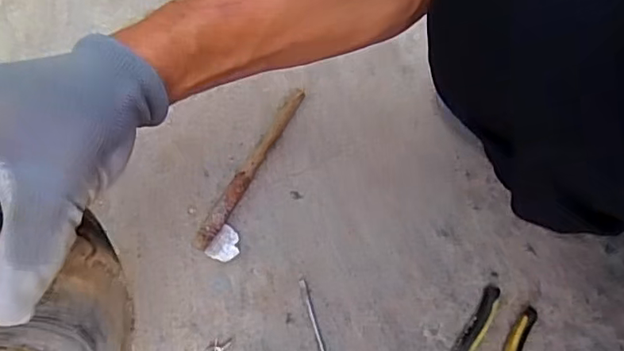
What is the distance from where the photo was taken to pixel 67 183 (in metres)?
0.223

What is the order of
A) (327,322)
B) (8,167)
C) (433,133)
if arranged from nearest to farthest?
(8,167) < (327,322) < (433,133)

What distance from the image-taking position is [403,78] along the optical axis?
2.056 ft

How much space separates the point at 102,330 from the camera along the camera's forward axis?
31.4cm

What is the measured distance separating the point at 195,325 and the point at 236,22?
0.342 m

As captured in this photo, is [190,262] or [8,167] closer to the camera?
[8,167]

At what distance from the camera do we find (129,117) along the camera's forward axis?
261mm

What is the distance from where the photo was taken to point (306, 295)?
55.5 cm

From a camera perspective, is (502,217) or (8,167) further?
(502,217)

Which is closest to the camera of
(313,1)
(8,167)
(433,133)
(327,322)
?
(8,167)

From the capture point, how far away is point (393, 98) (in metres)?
0.620

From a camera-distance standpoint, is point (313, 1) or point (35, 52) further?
point (35, 52)

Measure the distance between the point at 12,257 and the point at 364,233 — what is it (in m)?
0.403

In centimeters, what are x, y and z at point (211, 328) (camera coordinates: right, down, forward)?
(-9.7, 14.6, 54.1)

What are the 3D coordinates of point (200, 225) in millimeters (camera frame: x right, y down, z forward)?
(-112, 50, 562)

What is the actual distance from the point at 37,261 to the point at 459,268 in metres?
0.445

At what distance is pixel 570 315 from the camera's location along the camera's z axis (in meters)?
0.569

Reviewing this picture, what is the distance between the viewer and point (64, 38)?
60.3 centimetres

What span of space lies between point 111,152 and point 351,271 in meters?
0.362

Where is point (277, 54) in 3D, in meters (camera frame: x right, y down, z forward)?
(-0.020, -0.071, 0.325)

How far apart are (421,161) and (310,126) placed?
0.405ft

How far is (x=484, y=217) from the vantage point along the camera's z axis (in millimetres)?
587

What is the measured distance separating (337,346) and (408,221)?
0.142 m
